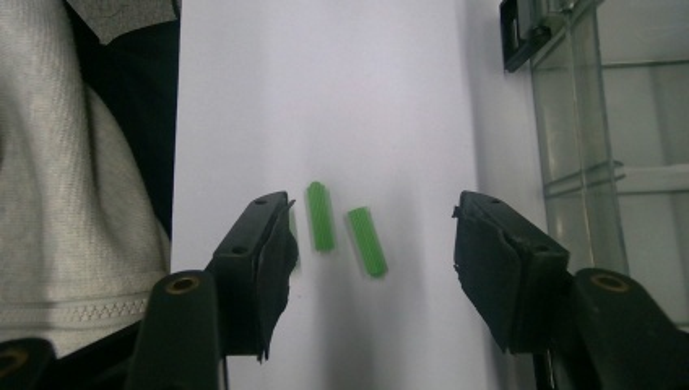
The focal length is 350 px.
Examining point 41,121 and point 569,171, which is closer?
point 569,171

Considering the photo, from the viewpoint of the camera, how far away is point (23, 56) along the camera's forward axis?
0.556 feet

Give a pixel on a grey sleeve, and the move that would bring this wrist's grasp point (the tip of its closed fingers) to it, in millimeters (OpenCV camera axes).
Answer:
(72, 163), offset (-132, -21, 46)

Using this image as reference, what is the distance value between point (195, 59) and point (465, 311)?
5.70 inches

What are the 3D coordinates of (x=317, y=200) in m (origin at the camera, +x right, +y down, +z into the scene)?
(-0.010, 0.002, 0.130)

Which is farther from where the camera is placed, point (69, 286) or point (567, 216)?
point (69, 286)

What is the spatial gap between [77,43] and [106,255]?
0.17 m

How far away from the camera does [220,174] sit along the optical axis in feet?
0.45

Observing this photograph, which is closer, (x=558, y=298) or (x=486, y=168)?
(x=558, y=298)

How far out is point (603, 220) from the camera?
0.297ft

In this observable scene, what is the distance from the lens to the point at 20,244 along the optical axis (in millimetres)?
163

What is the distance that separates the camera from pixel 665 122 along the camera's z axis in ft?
0.42

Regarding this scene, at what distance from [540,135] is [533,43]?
0.04m

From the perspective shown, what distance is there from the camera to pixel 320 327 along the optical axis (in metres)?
0.13

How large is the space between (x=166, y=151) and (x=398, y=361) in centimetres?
18.4

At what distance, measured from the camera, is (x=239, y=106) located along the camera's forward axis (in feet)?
0.46

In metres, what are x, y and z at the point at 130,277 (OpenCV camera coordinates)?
(-0.095, 0.037, 0.156)

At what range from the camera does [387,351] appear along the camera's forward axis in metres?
0.13
